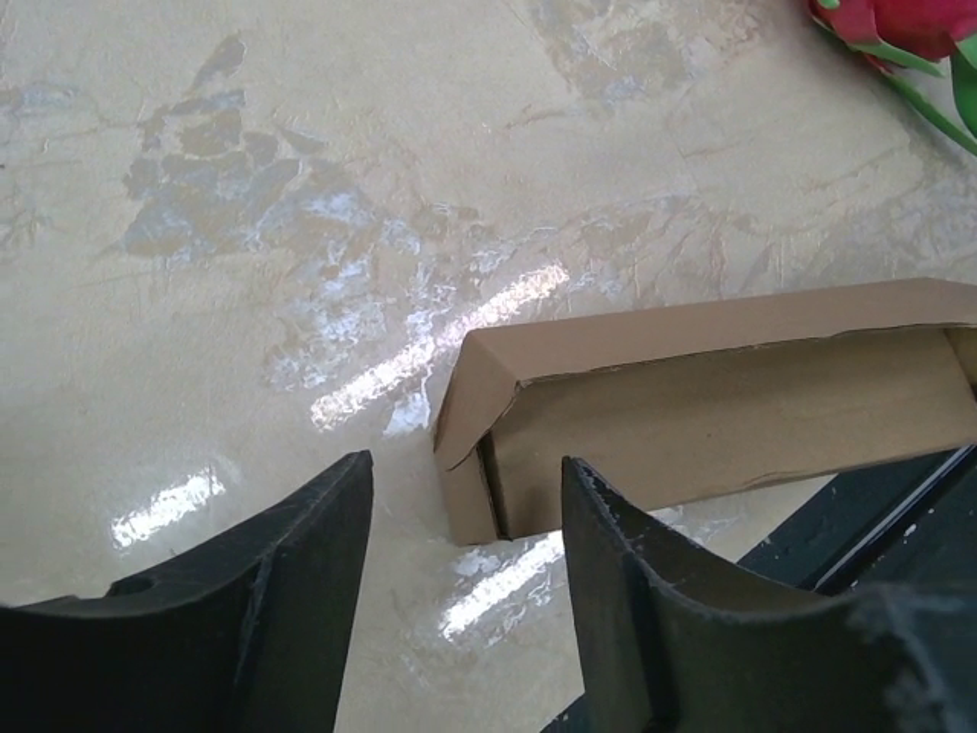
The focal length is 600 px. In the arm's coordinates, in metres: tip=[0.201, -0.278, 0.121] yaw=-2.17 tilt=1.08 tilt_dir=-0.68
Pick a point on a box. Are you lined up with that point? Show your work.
Box: pixel (704, 400)
Where the gripper would land, going straight down: (436, 487)
Offset right in the image: about 0.077 m
Offset up in the image: about 0.024 m
Image right, in the arm's axes = (cos(yaw), sin(yaw)) = (cos(-2.17), sin(-2.17)) = (-0.564, -0.826)
Image up, in the arm's axes = (-sin(yaw), cos(yaw)) = (0.826, -0.564)
Move = offset right * image right + offset up * image up = 0.077 * (-0.564, -0.826) + 0.024 * (0.826, -0.564) = (-0.024, -0.077) m
New position = tip + move = (0.201, -0.278) + (-0.024, -0.077) = (0.177, -0.355) m
Distance to move = sqrt((-0.024)^2 + (-0.077)^2) = 0.081 m
Lined up (within 0.02 m)? 0.081 >= 0.02, so no
